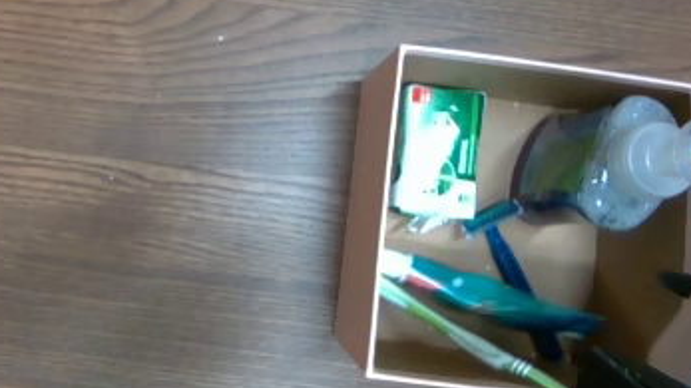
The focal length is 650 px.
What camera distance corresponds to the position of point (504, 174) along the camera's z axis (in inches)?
19.15

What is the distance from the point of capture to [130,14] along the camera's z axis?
43.7 cm

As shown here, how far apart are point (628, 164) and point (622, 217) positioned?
3.6 cm

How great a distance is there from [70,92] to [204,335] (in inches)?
7.56

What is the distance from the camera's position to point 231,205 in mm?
448

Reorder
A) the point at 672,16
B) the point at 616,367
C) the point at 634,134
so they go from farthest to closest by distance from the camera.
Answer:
the point at 672,16, the point at 634,134, the point at 616,367

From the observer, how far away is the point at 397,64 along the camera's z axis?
373 millimetres

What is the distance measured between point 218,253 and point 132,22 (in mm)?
174

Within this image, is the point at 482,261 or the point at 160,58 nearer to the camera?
the point at 160,58

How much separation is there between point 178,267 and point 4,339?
12.5 centimetres

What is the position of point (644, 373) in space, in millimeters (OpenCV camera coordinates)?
(37, 22, 89)

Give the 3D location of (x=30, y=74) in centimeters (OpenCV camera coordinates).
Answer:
(-22.0, -8.3, 42.4)

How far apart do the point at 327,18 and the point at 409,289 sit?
20.2 cm

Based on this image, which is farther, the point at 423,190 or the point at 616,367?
the point at 423,190

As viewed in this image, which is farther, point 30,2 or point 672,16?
point 672,16

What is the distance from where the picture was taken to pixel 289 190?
45.5 centimetres

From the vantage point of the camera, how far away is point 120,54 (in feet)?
1.428

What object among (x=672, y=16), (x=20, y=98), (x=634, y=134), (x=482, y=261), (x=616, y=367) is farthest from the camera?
(x=672, y=16)

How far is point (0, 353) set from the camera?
1.367 ft

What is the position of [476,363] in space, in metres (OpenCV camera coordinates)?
(0.084, 0.110, 0.451)

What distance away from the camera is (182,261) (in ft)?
1.445

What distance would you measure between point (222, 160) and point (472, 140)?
172mm

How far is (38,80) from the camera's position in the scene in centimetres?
42.4
